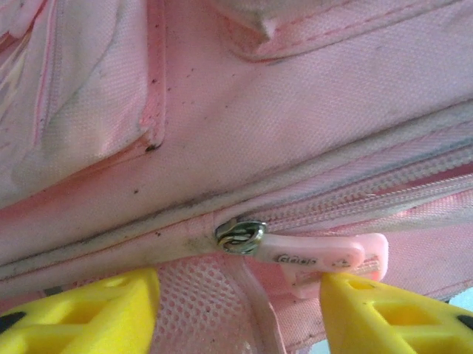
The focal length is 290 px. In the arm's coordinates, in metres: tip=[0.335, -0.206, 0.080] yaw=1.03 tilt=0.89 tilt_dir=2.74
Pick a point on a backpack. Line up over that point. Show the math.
Backpack: pixel (193, 184)
Spot straight below the gripper: (240, 285)
Offset right in the picture ≈ -0.010 m
Offset up in the picture ≈ 0.027 m
Picture right, in the arm's axes = (cos(yaw), sin(yaw)) = (cos(1.03), sin(1.03)) = (0.515, 0.857)
Picture up, in the arm's axes = (-sin(yaw), cos(yaw)) = (-0.857, 0.515)
Move = offset right · picture right + offset up · picture up = -0.010 · (0.515, 0.857) + 0.027 · (-0.857, 0.515) = (-0.028, 0.005) m
Goal = tip + move = (0.335, -0.206) + (-0.028, 0.005) = (0.307, -0.201) m
Length of the move = √((-0.028)² + 0.005²) = 0.028 m
Lined up before moving (within 0.02 m)? 0.028 ≥ 0.02, so no
